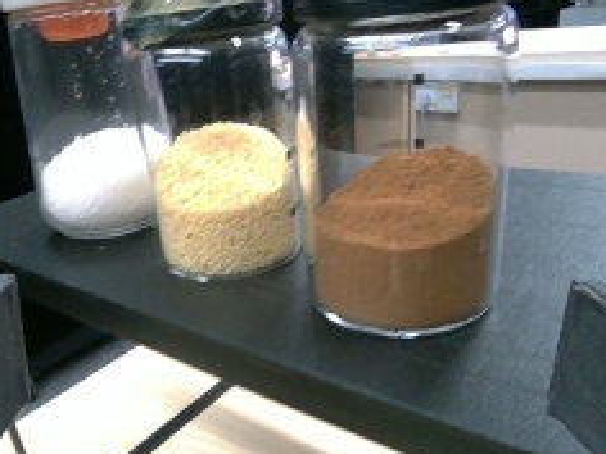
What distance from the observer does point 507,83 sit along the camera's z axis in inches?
5.98

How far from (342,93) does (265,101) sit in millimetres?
52

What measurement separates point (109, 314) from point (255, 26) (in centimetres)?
11.3

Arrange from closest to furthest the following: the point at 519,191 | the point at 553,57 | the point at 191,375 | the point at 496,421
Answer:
1. the point at 496,421
2. the point at 519,191
3. the point at 191,375
4. the point at 553,57

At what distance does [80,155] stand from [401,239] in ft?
0.491

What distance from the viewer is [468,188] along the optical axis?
151 millimetres

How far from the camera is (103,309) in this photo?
19.9 cm

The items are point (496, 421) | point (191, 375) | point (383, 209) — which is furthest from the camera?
point (191, 375)

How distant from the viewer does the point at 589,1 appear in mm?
4713

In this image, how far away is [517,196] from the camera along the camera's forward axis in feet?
0.874

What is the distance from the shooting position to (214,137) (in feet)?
0.613

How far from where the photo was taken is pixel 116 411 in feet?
1.520

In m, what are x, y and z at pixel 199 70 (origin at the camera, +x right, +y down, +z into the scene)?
(-0.034, -0.050, 0.179)

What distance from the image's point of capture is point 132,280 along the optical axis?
21.0cm

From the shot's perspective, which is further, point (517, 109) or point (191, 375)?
point (517, 109)

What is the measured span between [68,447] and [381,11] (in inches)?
16.65

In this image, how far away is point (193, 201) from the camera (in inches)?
7.64

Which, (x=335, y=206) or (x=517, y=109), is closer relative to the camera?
(x=335, y=206)

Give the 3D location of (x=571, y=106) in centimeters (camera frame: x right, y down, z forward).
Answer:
(66.0, -29.8, 149.8)

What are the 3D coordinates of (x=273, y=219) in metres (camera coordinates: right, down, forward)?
(-0.011, -0.003, 0.203)

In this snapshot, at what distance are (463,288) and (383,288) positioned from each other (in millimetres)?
22

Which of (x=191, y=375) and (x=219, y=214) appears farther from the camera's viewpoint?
(x=191, y=375)

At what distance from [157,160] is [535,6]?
17.500 ft
